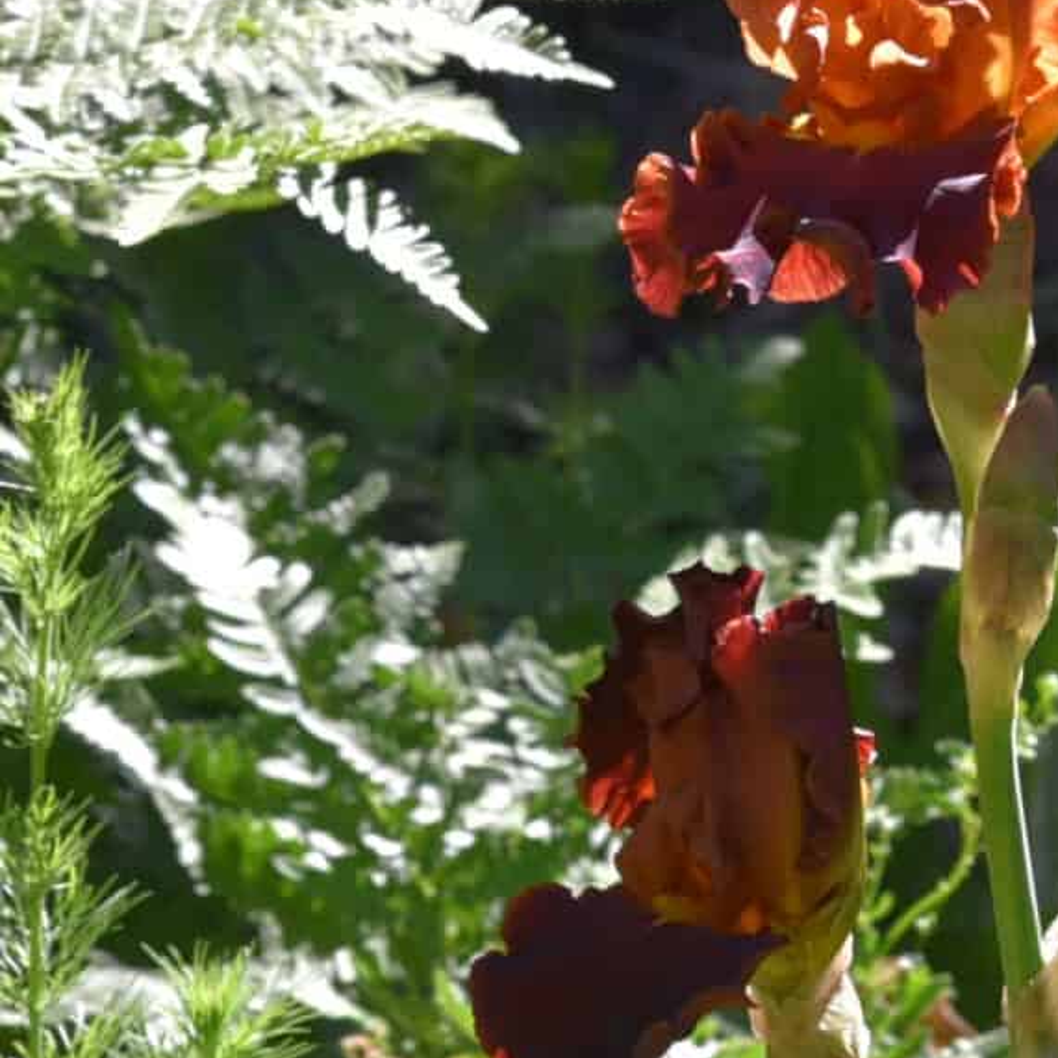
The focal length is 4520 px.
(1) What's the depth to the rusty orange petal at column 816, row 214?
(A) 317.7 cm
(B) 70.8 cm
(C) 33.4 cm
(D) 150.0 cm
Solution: B
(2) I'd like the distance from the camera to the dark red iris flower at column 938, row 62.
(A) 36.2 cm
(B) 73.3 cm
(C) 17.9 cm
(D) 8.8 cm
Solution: B
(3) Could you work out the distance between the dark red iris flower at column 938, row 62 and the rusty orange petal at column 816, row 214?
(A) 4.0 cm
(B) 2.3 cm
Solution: A
